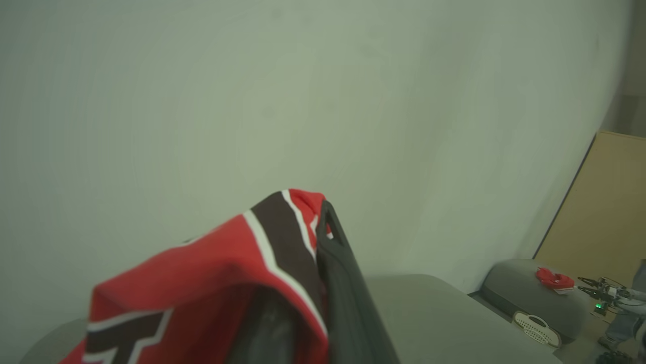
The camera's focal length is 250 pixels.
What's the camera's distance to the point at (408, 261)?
That's 74cm.

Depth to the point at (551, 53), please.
I'd say 69cm.

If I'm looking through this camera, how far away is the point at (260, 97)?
It's 37cm away.

